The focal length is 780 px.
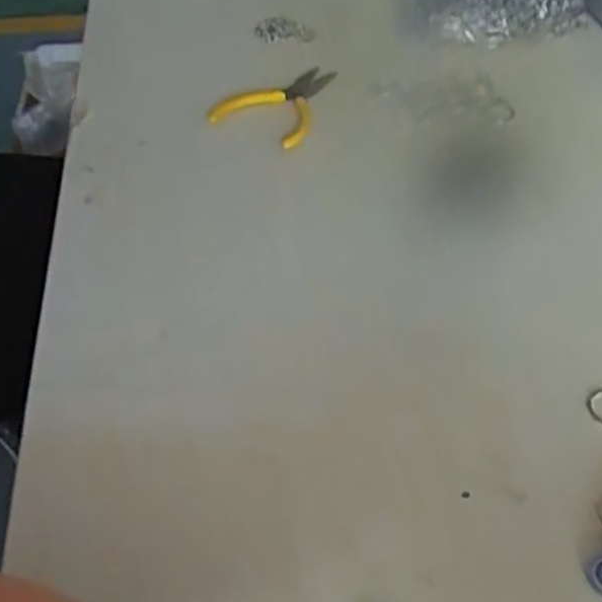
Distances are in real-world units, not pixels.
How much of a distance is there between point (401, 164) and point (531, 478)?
0.966ft

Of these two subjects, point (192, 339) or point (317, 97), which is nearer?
point (192, 339)

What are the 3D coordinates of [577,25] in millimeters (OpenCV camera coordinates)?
(245, -244, 699)

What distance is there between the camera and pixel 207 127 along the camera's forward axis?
0.576m

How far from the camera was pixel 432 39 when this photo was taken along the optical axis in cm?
68.9

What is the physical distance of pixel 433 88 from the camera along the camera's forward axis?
636 mm

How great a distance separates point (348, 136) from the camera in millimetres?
588

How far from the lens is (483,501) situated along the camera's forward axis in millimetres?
366

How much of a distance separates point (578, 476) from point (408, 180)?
0.941 ft

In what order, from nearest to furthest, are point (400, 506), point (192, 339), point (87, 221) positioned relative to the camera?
point (400, 506)
point (192, 339)
point (87, 221)

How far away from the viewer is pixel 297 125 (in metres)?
0.586

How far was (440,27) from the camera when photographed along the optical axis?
2.242 ft

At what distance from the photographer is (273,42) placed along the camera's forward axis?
690 mm

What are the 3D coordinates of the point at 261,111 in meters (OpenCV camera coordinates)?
(-0.030, -0.145, 0.608)

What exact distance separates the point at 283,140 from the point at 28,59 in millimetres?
1160

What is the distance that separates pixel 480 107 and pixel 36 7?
1.996m

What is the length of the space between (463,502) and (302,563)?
8.4 centimetres

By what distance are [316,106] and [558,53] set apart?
9.24 inches

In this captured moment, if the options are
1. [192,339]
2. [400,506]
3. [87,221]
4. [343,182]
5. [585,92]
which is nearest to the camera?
[400,506]

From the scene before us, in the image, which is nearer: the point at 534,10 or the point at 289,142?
the point at 289,142

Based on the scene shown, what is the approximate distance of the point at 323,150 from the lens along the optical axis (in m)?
0.580

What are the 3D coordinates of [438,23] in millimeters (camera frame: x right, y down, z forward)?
(120, -240, 687)

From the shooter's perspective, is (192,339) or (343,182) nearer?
(192,339)
